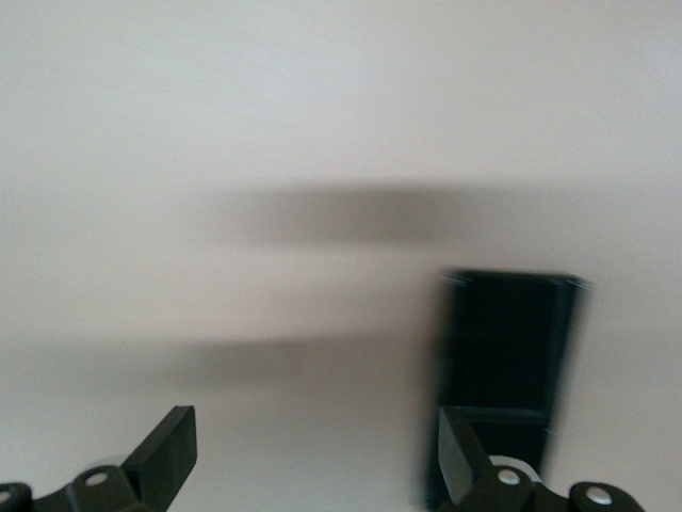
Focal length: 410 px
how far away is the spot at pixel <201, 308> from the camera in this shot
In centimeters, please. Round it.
24
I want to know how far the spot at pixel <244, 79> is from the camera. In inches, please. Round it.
8
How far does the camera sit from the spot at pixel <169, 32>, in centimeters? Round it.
20
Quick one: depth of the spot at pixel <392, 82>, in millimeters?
204
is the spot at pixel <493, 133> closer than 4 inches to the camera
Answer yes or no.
No
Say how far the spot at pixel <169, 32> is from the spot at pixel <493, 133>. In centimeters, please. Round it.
17
